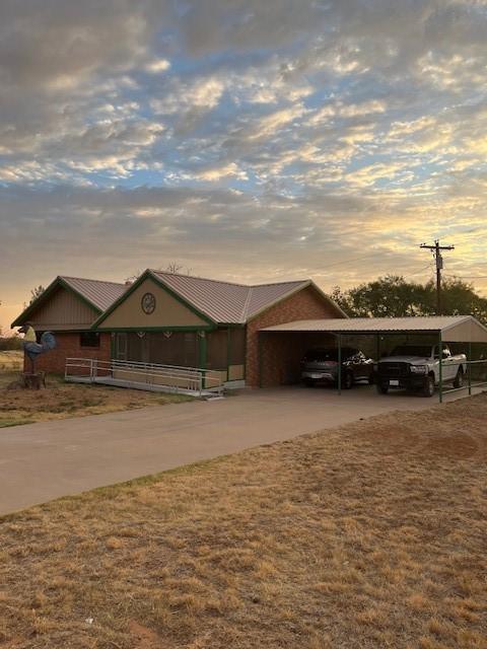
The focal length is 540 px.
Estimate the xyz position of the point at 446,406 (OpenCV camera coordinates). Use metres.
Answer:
(6.25, 2.51, 16.72)

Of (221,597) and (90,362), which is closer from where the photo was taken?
(221,597)

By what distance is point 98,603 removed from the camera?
13.7ft

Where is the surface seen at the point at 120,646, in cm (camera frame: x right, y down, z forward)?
(-83, 216, 366)

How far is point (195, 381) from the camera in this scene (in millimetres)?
20391

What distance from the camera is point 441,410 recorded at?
15.8 metres

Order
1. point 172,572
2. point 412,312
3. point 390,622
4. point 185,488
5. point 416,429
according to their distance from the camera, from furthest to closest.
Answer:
1. point 412,312
2. point 416,429
3. point 185,488
4. point 172,572
5. point 390,622

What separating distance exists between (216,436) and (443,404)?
29.1ft

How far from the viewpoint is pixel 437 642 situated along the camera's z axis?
146 inches

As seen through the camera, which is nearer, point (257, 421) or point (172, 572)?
point (172, 572)

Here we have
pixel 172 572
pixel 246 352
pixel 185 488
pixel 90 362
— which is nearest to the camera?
pixel 172 572

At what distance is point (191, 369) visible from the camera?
20.8m

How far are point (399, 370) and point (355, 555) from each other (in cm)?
1510

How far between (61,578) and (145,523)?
4.82 feet

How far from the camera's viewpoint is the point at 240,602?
4207 mm

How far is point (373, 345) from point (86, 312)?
50.9 feet

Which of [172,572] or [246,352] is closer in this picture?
[172,572]

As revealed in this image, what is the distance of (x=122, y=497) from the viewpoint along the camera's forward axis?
6.96 m

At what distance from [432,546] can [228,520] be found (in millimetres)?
2153

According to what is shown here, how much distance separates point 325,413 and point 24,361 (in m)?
20.4

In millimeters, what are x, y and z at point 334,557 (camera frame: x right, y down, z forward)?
(848, 2175, 5082)

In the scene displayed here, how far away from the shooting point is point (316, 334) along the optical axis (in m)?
25.8

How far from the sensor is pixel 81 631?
381 cm
